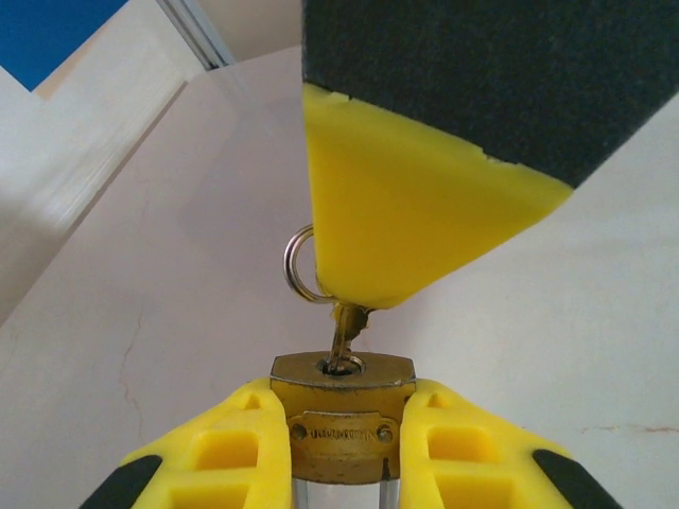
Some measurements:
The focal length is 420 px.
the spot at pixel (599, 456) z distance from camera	17.5 centimetres.
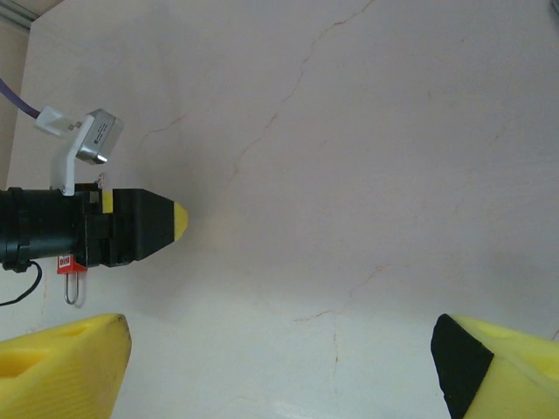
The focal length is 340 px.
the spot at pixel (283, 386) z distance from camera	27.7 centimetres.
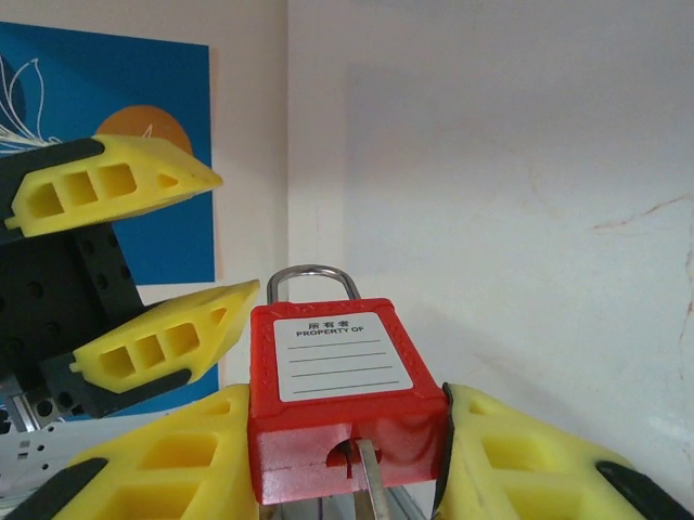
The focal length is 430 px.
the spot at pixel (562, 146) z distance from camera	18.0 centimetres.
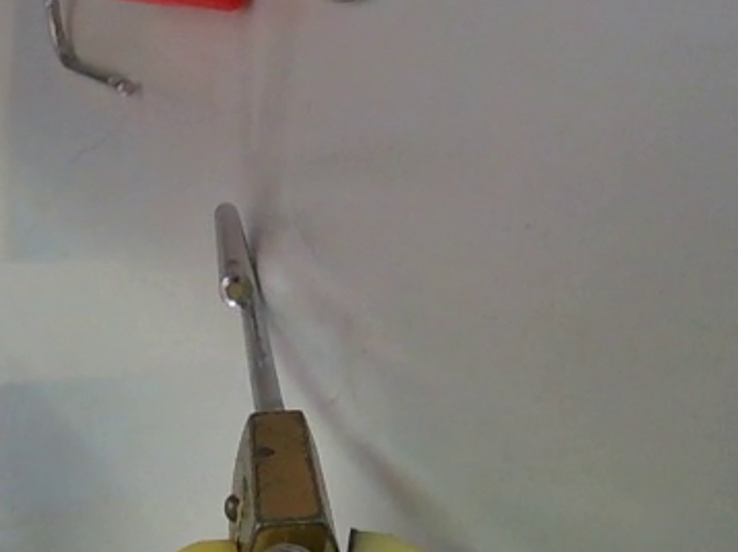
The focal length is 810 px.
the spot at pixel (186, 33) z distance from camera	17.1 centimetres.
